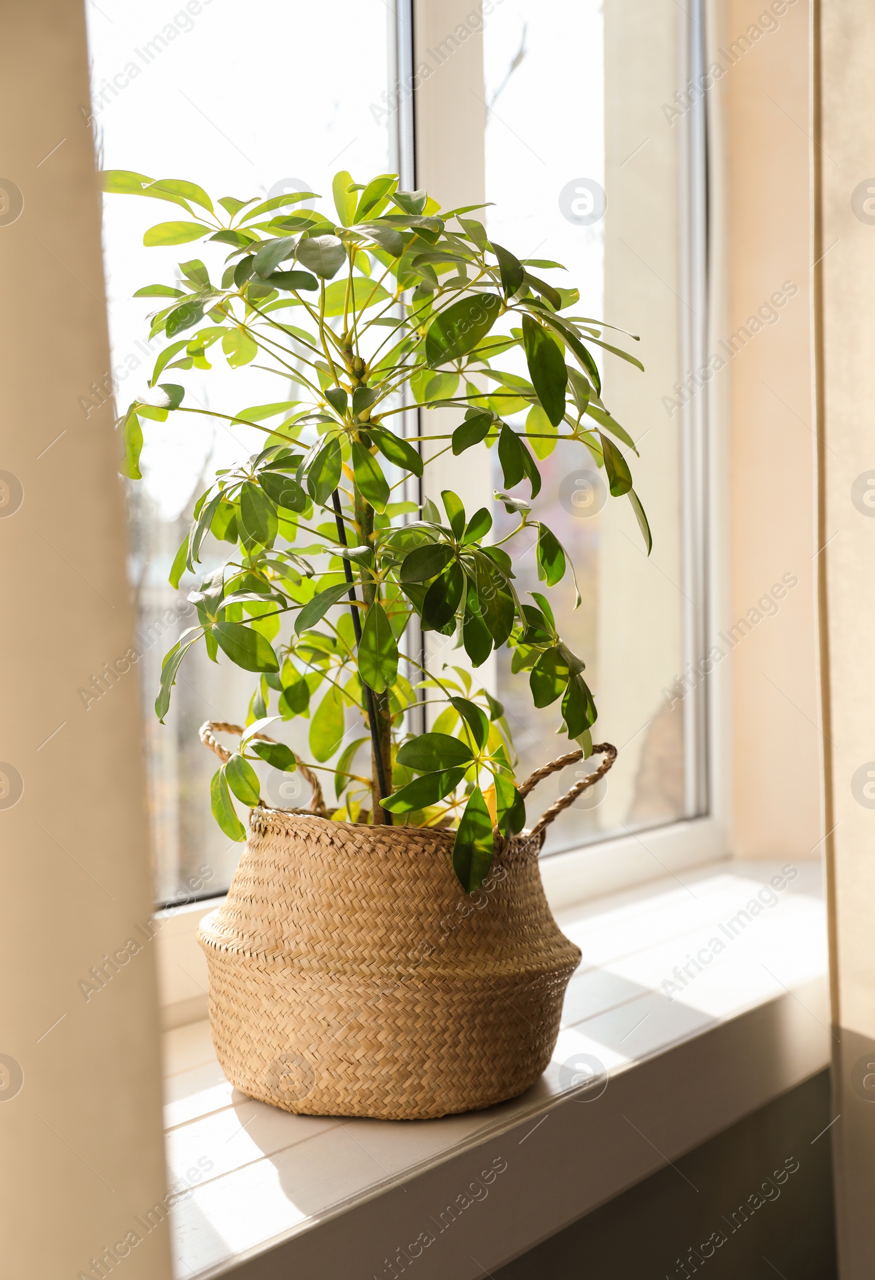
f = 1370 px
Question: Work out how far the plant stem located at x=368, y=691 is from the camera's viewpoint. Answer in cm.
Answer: 102.7

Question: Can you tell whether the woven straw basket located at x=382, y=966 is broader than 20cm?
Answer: yes

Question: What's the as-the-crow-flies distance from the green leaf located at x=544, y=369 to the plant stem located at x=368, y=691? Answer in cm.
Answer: 28.1

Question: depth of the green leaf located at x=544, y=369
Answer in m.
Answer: 0.894

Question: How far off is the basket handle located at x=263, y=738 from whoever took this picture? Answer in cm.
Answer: 111.9

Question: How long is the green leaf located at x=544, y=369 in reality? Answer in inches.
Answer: 2.8

